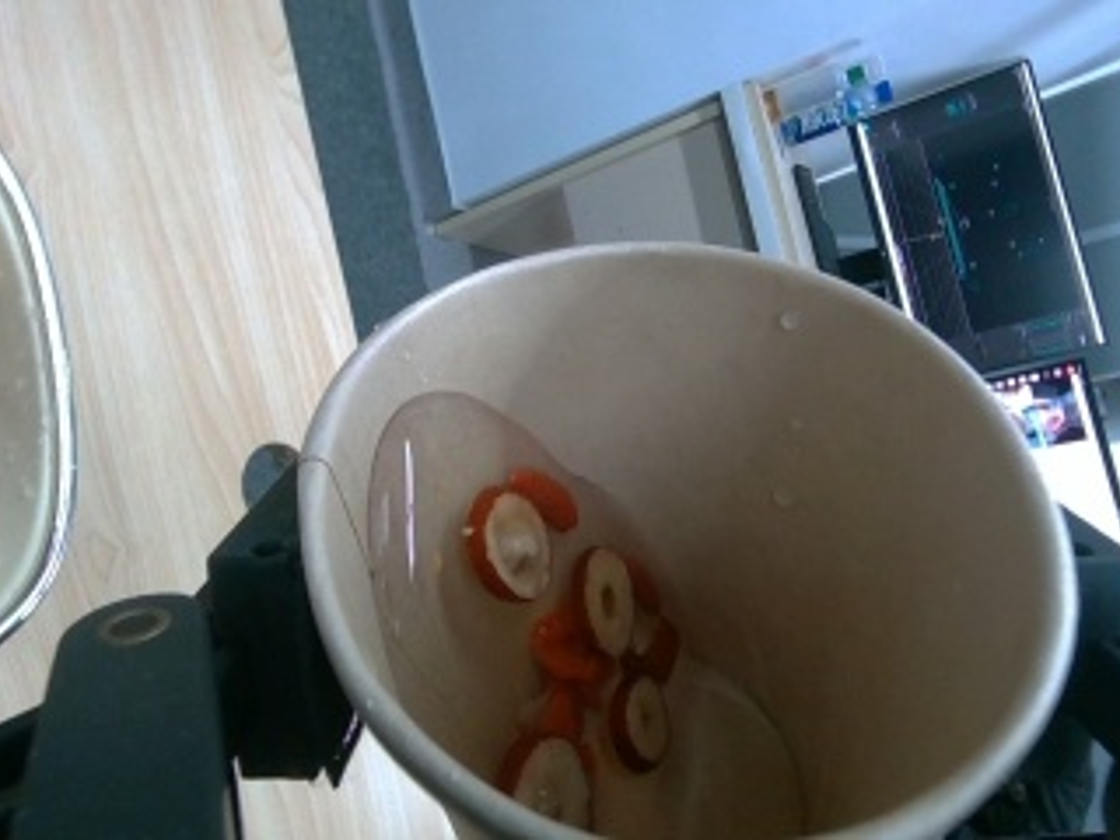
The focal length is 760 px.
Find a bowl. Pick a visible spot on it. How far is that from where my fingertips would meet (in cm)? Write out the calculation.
Where the fingertips would meet: pixel (628, 464), depth ≈ 11.2 cm
Bowl: pixel (757, 421), depth ≈ 11.3 cm
Forward = object depth − fingertip depth = 11.3 − 11.2 = 0.1 cm
Right of the fingertips ≈ 1.9 cm
Down from the fingertips ≈ -0.6 cm
Distance = √(forward² + right² + down²) = √(0.1² + 1.9² + (-0.6)²) = 2.0 cm
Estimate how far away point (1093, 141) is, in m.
1.753
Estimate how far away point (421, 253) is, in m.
1.603
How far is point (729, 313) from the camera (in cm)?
10.7
